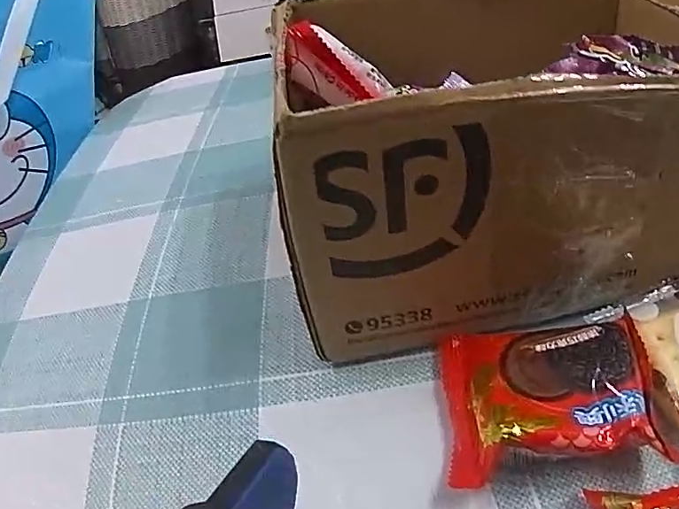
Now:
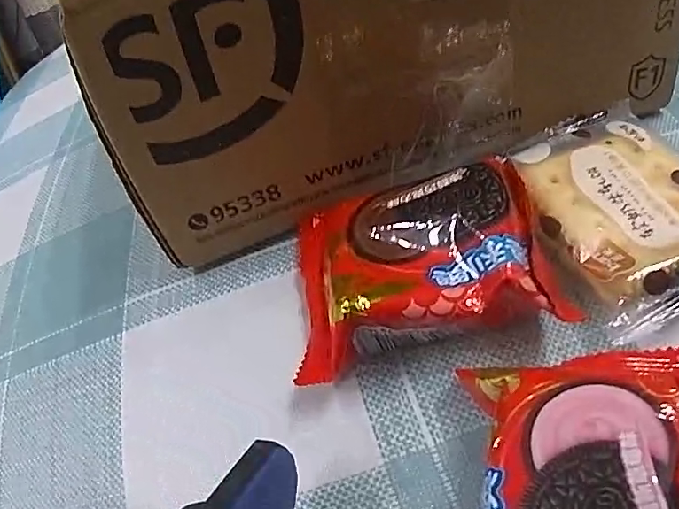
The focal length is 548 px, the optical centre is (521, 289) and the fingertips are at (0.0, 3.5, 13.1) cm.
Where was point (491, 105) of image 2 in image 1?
[615, 266]
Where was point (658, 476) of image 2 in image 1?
out of view
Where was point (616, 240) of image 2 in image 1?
out of view
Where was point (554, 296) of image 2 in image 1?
[665, 441]
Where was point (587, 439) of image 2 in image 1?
out of view
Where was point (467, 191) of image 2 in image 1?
[604, 348]
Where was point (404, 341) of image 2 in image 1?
[537, 460]
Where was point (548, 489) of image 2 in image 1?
out of view
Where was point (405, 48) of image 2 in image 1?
[562, 214]
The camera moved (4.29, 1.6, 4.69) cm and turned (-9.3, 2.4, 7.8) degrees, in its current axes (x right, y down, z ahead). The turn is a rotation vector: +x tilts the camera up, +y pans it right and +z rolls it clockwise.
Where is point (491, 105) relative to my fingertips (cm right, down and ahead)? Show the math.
Same point in image 1: (615, 266)
Lens distortion: small
Without the rotation = (615, 266) rotated by (9.3, -2.4, -7.8) degrees = (583, 165)
Disparity in x = 583 - 491 = 92 px
Pixels from centre = 583 - 521 = 62 px
Depth = (focal length * move right - pixels from centre * move ahead) / disparity = (548 * 4.29 - 62 * 4.69) / 92 = (2350.92 - 290.78) / 92 = 2060.14 / 92 = 22.4 cm
Right of the camera ~ -1.3 cm
Down from the camera ~ -7.8 cm
Offset = (right, down, depth) - fingertips = (-1.3, -7.8, 22.4) - (0.0, 3.5, 13.1) = (-1.3, -11.3, 9.3) cm
Between the fingers? no
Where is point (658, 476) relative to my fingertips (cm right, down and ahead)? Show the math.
Same point in image 1: out of view, so can't triangulate
Depth by eye ~ 12.2 cm
Right of the camera ~ 3.2 cm
Down from the camera ~ 4.5 cm
Offset = (right, down, depth) - fingertips = (3.2, 4.5, 12.2) - (0.0, 3.5, 13.1) = (3.2, 1.0, -0.9) cm
Between the fingers? maybe
